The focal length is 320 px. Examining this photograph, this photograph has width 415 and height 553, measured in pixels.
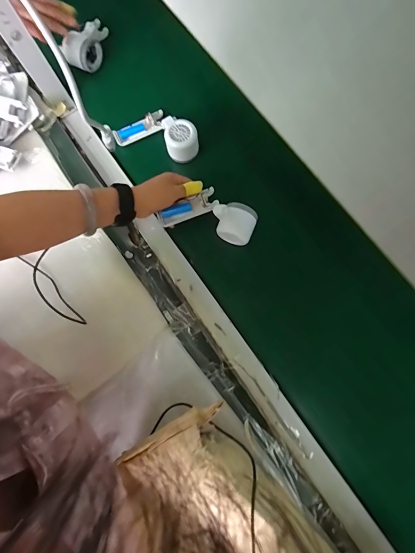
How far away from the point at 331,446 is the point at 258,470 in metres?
0.233

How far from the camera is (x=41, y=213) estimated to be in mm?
420

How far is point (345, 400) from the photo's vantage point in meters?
0.666

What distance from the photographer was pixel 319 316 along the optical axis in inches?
31.43

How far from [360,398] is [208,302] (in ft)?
1.264

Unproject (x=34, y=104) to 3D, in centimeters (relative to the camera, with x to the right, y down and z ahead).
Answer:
(-32.3, -32.1, 59.6)

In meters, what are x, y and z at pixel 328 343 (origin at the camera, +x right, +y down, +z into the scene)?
(0.287, 0.159, 0.760)

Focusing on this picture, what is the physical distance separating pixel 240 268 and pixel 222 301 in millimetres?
77

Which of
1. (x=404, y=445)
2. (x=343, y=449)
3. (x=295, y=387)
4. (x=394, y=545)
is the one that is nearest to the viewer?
(x=394, y=545)

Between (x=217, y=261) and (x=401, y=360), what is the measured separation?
42.4cm

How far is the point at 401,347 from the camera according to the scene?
66.3cm

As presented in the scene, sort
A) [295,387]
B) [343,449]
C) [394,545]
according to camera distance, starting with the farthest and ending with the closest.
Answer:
[295,387] > [343,449] > [394,545]

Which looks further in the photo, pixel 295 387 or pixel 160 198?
pixel 295 387

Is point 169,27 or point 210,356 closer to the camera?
point 210,356

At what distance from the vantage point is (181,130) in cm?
56.3

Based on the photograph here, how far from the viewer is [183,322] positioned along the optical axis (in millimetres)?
539

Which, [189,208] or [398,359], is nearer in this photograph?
[189,208]

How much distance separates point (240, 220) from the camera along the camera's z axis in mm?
536

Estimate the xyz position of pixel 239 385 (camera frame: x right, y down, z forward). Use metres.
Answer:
(0.052, 0.176, 0.515)

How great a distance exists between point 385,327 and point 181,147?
1.877 ft

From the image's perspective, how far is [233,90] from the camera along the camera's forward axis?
702mm

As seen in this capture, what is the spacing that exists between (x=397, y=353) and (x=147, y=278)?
0.532 metres

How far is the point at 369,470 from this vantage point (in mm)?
545
